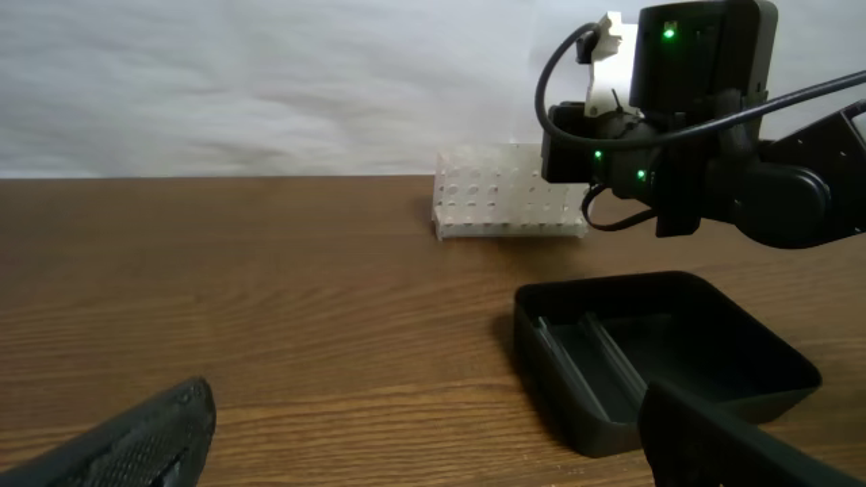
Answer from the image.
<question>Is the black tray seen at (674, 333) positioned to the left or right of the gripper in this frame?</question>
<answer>right</answer>
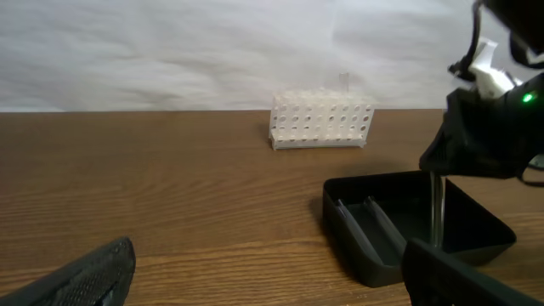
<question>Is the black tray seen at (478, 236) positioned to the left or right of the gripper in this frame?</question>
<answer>right</answer>
